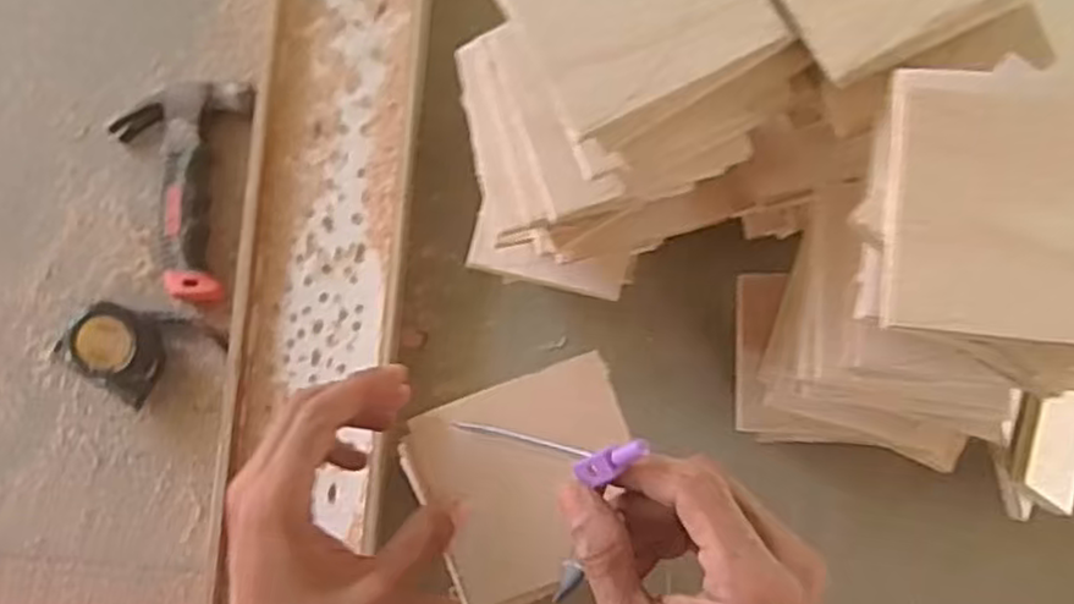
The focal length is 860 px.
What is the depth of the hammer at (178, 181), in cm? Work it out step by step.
Opposite edges: (215, 81), (181, 303)
Actual span parallel to the image plane ≈ 16.3 cm
Span in pixels = √((215 − 181)² + (303 − 81)²) = 225 px
Distance = focal length × actual span ÷ span in pixels = 860 × 16.3 ÷ 225 = 62.3 cm
